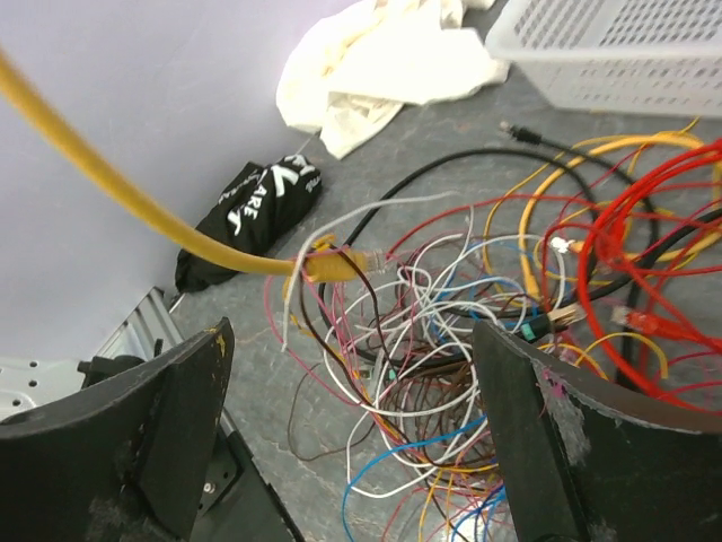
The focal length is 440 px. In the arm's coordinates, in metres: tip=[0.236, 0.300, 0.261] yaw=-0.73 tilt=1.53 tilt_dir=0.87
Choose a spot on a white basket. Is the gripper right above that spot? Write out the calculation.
White basket: pixel (613, 55)
Spot straight below the gripper: (528, 476)
Error right in the image ~ 0.151 m
Error up in the image ~ 0.248 m
Image right, in the arm's axes = (cos(yaw), sin(yaw)) = (cos(-0.73), sin(-0.73)) = (0.745, -0.667)
Image up, in the arm's axes = (-sin(yaw), cos(yaw)) = (0.667, 0.745)
Move = error right * image right + error up * image up = 0.151 * (0.745, -0.667) + 0.248 * (0.667, 0.745) = (0.278, 0.084) m
Goal = tip + move = (0.236, 0.300) + (0.278, 0.084) = (0.514, 0.384) m
Distance to move = sqrt(0.278**2 + 0.084**2) = 0.290 m
Lined up (within 0.02 m)? 0.290 >= 0.02, so no
